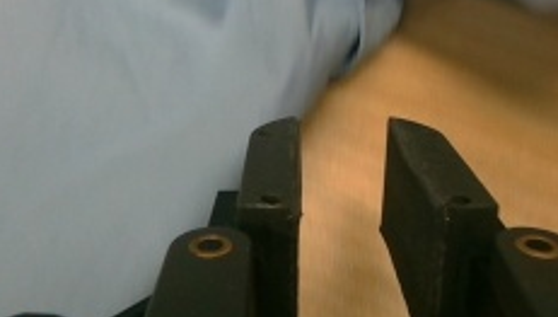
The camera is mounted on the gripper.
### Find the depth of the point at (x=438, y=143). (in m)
0.093 m.

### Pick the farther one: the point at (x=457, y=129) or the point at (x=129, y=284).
The point at (x=457, y=129).

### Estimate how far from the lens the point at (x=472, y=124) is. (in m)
0.148 m.

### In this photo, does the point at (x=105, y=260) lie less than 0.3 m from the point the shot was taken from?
Yep.

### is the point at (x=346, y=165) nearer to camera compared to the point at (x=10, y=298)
Nope.

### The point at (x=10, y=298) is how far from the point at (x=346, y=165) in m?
0.086 m.

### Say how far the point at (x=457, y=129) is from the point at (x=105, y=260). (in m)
0.099 m.

